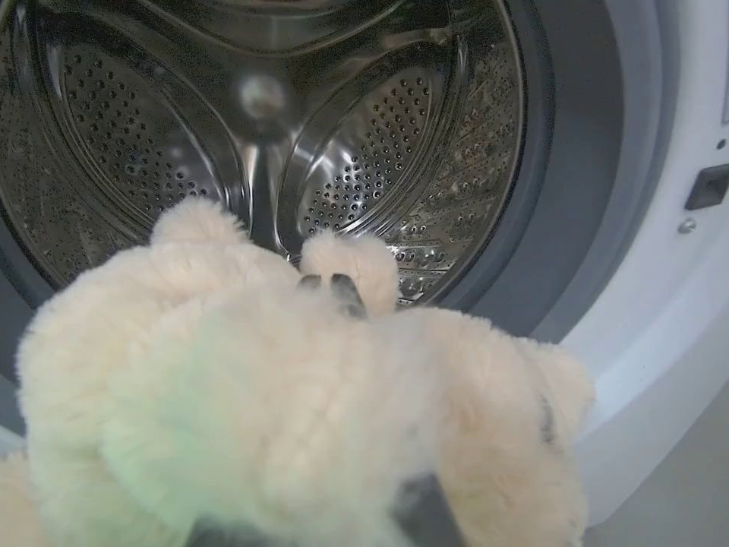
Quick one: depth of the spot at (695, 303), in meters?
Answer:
About 0.236 meters
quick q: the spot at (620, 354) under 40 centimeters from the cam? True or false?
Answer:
True
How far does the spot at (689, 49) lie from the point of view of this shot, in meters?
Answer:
About 0.145 meters
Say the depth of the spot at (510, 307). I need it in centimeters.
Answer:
About 25.7 centimeters
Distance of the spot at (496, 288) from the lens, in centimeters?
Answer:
About 27.3 centimeters
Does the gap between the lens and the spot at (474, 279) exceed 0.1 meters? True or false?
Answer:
True
